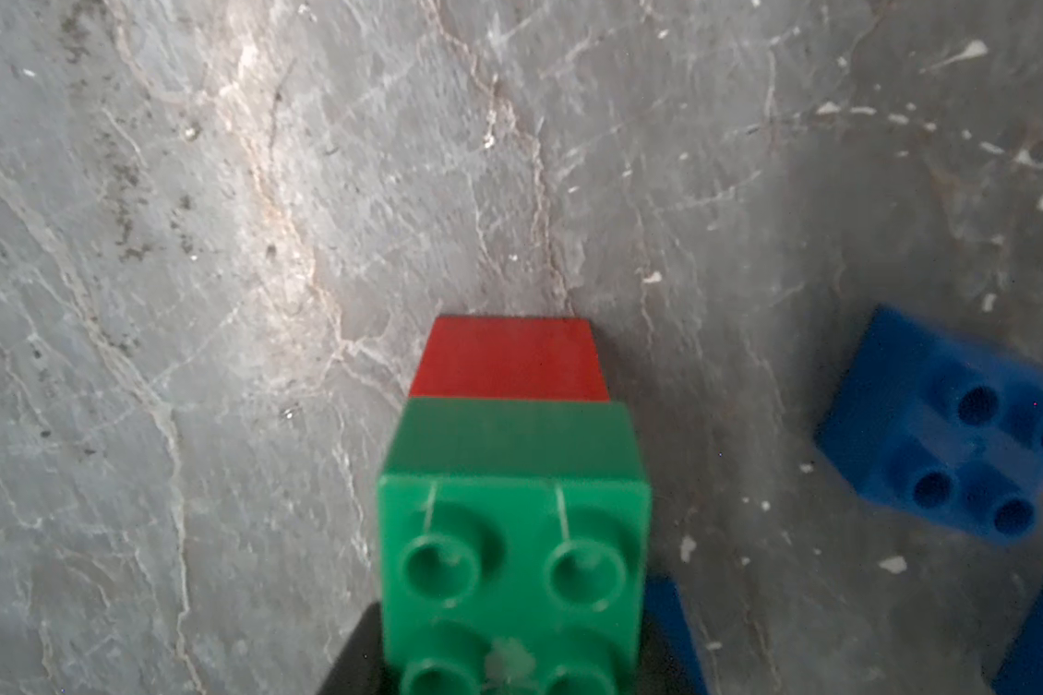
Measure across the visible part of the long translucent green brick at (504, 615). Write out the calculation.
Actual size ≈ 3.0 cm
Edge pixels: (383, 613), (640, 619)
Size in pixels = √((640 - 383)² + (619 - 613)²) = 257 px
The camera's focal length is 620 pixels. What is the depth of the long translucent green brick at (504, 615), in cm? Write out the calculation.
Distance from the camera = focal length × actual size / size in pixels = 620 × 3.0 / 257 = 7.2 cm
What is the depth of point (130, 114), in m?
0.122
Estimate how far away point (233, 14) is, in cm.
11.7
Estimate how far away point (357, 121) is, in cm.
12.1
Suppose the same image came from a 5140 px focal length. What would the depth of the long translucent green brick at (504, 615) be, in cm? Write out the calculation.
Distance from the camera = focal length × actual size / size in pixels = 5140 × 3.0 / 257 = 60.0 cm
